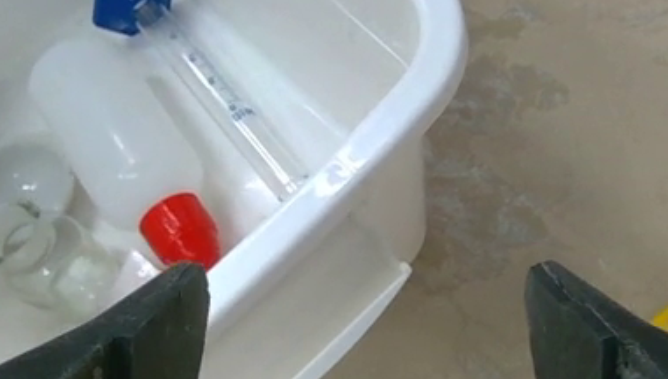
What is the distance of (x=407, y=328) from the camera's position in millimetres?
382

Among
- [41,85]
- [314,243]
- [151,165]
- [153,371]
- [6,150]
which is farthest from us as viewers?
[6,150]

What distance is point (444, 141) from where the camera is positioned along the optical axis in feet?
1.379

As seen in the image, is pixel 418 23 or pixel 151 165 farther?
pixel 151 165

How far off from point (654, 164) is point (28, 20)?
1.241 ft

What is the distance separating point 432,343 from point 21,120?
0.947 feet

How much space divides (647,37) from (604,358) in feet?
1.217

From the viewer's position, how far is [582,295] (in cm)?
11.8

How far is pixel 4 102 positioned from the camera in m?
0.490

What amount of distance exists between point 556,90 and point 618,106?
0.034 meters

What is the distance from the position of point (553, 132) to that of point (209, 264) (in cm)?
19.6

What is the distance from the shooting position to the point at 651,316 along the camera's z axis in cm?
36.0

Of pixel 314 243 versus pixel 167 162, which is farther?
pixel 167 162

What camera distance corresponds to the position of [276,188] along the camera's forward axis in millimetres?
413

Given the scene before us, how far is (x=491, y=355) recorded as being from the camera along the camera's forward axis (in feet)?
1.208

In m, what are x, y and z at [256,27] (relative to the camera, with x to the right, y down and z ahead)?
(-0.041, -0.087, 0.409)

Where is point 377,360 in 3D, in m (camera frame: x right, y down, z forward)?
(0.022, 0.086, 0.378)

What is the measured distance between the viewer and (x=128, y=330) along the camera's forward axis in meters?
0.106

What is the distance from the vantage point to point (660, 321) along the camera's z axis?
1.145 ft

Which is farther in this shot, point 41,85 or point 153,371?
point 41,85

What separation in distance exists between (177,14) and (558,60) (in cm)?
22.2

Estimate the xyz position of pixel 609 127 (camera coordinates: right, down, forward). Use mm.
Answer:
(150, -34, 405)

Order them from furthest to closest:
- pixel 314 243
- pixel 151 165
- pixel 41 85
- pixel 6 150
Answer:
pixel 6 150 > pixel 41 85 > pixel 151 165 > pixel 314 243
